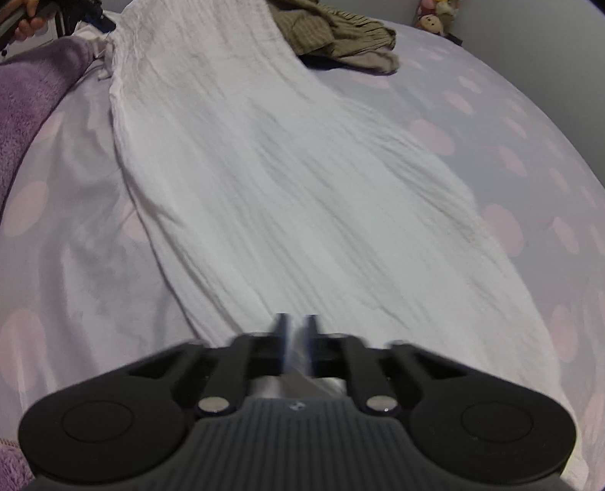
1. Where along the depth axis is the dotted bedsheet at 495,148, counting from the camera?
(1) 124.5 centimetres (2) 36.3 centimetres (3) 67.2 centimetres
2
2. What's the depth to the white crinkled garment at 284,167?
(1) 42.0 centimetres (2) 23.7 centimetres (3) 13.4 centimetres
2
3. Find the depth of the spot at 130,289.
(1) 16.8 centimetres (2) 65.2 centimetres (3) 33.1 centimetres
1
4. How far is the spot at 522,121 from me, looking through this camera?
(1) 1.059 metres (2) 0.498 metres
2
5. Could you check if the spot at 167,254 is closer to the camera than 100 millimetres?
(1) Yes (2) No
2
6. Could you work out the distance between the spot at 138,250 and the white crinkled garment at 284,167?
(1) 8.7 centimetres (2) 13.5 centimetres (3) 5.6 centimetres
2
